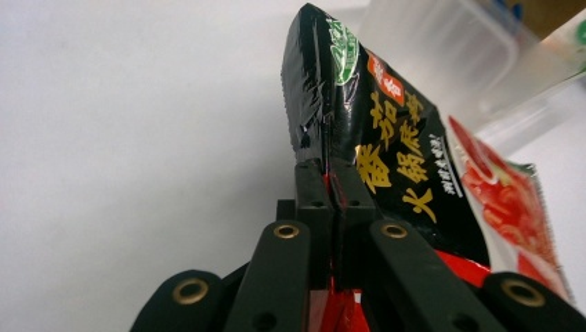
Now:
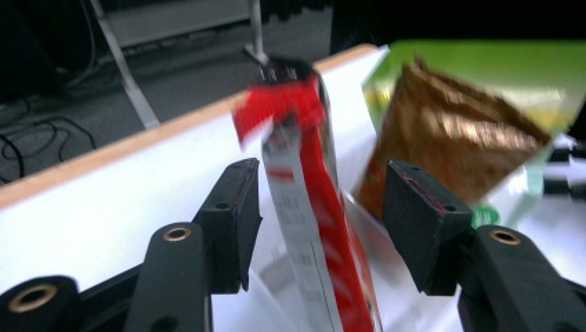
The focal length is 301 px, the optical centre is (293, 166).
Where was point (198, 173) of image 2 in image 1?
out of view
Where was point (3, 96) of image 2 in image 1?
out of view
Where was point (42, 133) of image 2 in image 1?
out of view
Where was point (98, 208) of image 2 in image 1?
out of view
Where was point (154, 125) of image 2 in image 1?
out of view
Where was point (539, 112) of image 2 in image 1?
out of view
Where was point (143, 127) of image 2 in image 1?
out of view
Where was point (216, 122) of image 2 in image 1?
out of view
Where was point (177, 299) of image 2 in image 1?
on the gripper
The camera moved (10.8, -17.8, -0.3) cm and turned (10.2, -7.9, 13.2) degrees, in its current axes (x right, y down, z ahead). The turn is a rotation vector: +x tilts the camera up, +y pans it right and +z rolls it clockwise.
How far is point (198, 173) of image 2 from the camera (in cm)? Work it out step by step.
Match in image 1: out of view, so can't triangulate
Estimated depth ≈ 37.2 cm
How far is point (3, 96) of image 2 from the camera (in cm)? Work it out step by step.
Match in image 1: out of view, so can't triangulate
Estimated depth ≈ 144.8 cm
